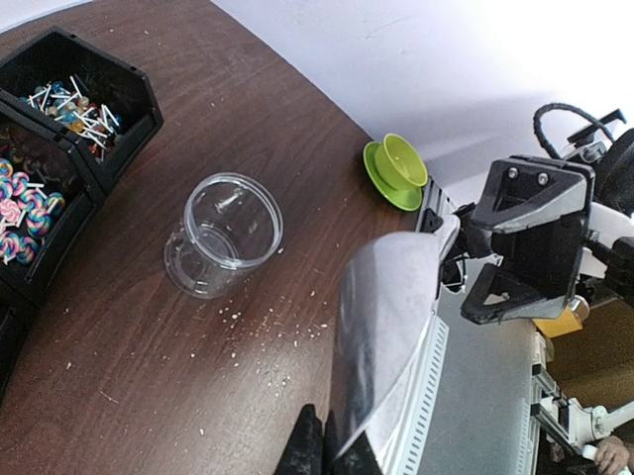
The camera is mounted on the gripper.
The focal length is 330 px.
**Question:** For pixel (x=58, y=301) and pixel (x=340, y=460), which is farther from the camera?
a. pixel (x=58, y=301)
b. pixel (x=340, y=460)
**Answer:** a.

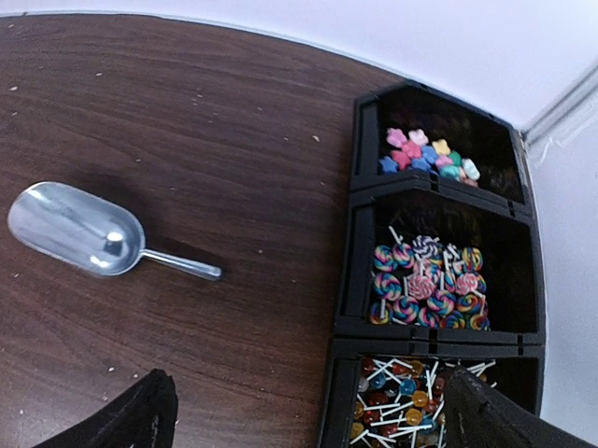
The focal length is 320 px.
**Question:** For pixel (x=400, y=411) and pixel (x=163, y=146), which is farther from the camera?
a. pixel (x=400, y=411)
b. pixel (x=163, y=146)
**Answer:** b.

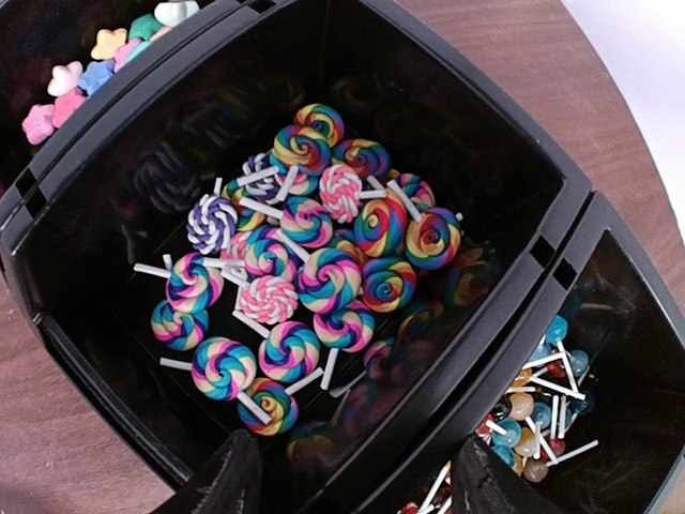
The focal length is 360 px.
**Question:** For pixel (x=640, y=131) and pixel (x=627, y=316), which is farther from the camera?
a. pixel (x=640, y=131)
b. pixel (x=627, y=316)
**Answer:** a.

